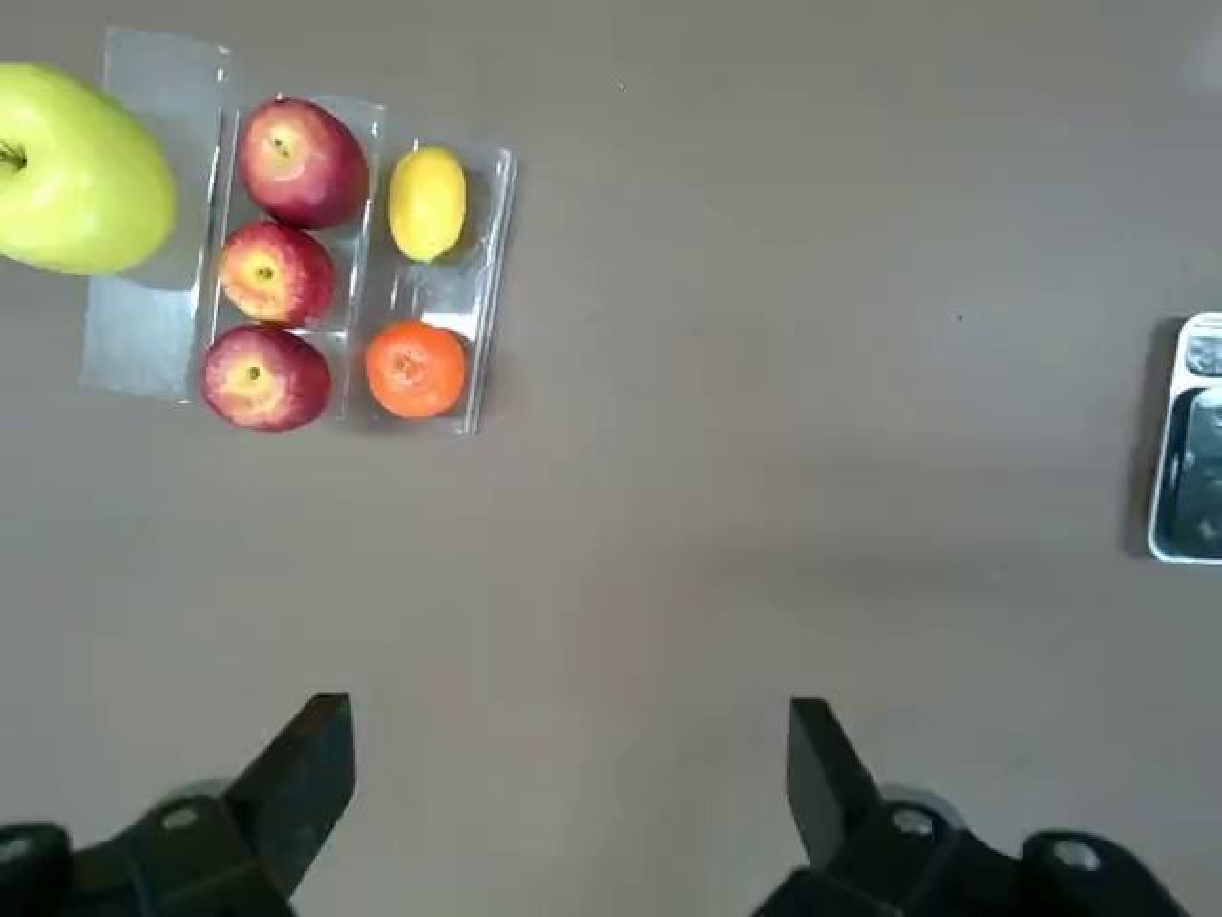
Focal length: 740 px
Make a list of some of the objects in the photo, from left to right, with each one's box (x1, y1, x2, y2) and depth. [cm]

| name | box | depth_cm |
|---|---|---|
| green apple | [0, 63, 176, 275] | 40.1 |
| clear plastic container | [80, 29, 516, 434] | 49.9 |
| red apple | [202, 325, 330, 432] | 49.7 |
| red apple | [218, 222, 336, 327] | 48.9 |
| red apple | [237, 99, 369, 229] | 46.9 |
| yellow lemon | [388, 147, 466, 262] | 54.5 |

